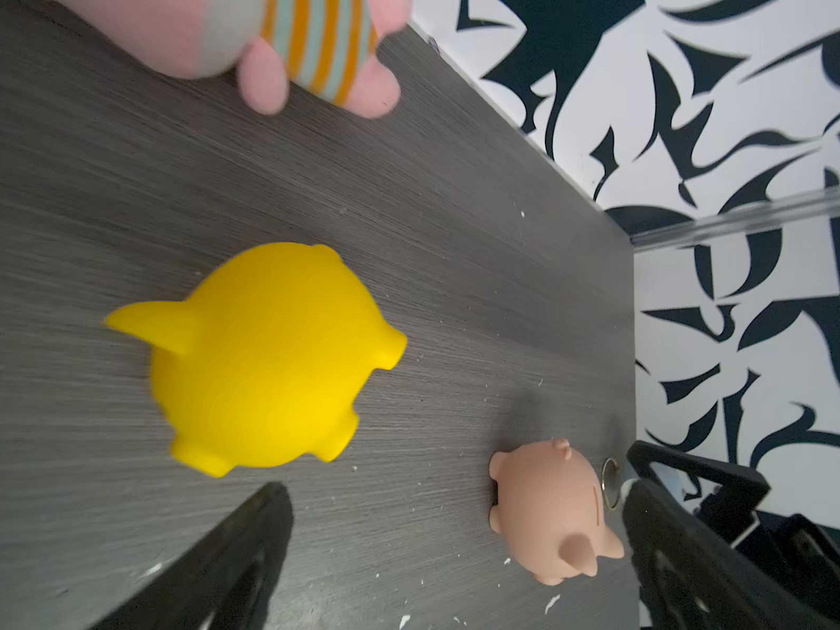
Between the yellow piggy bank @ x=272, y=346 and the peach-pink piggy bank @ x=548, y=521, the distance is 285 millimeters.
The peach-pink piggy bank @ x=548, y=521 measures 109 millimeters across.
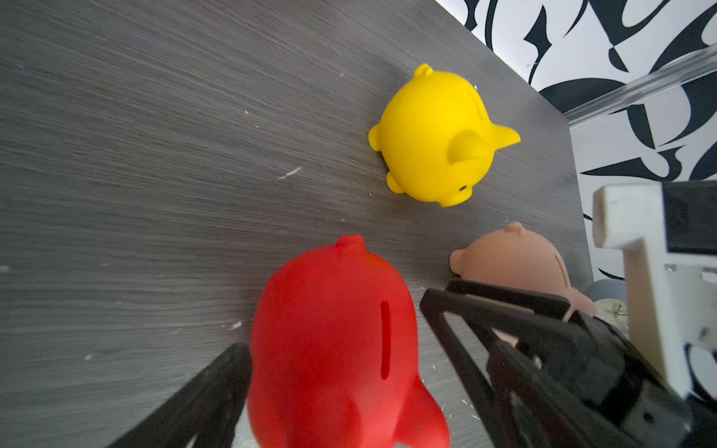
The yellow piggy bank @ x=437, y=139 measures 105 millimeters across.
